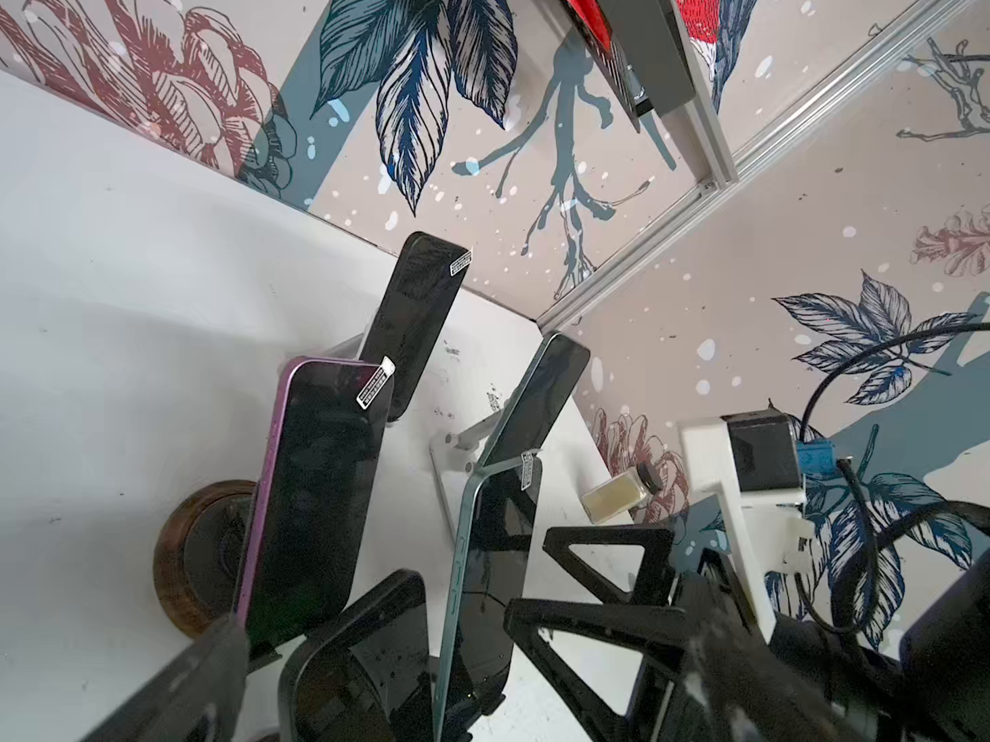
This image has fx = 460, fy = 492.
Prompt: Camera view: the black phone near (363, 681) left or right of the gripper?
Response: Left.

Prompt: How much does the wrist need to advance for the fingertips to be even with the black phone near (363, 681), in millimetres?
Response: Approx. 41 mm.

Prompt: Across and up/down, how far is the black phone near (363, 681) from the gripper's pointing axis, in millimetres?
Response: Left by 39 mm, down by 84 mm.

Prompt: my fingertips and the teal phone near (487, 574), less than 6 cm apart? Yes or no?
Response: No.

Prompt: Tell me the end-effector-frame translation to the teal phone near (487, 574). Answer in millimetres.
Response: Right by 9 mm, down by 104 mm, forward by 104 mm.

